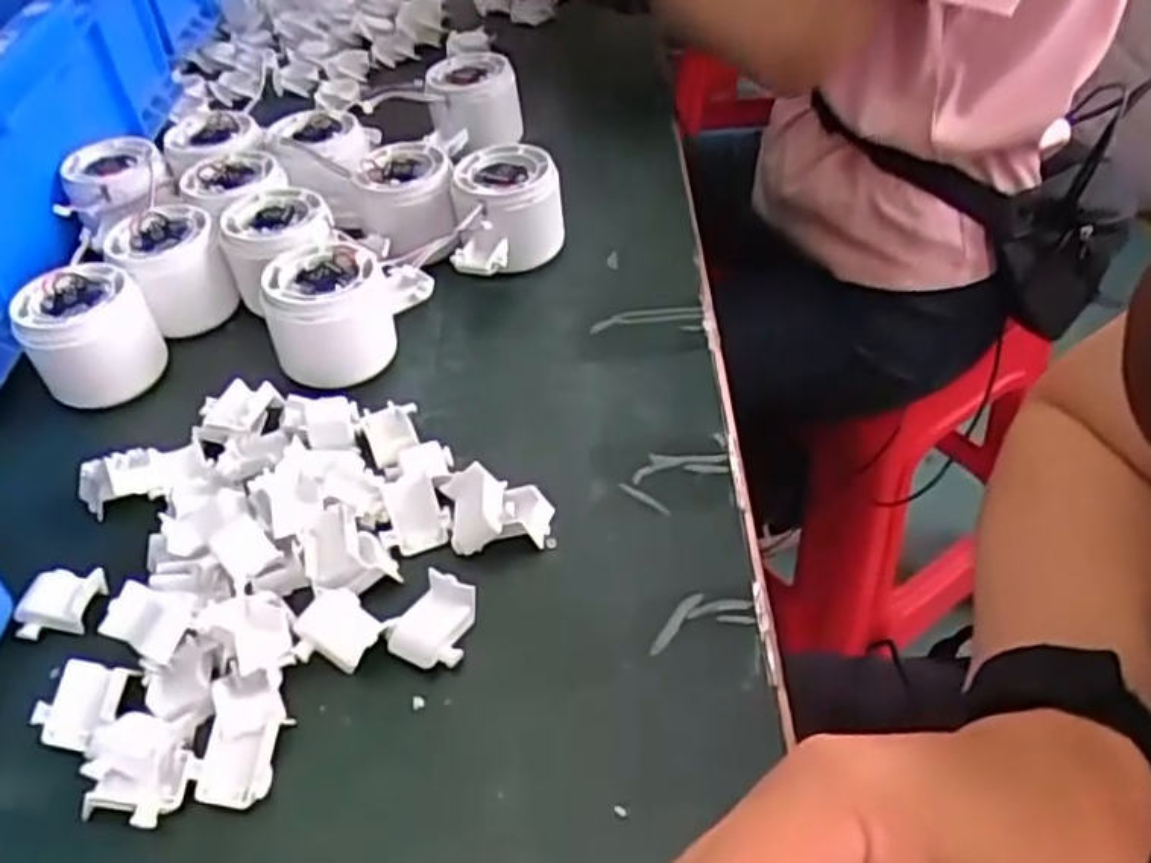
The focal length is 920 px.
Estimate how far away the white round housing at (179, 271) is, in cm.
49.1
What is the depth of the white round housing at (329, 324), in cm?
45.0
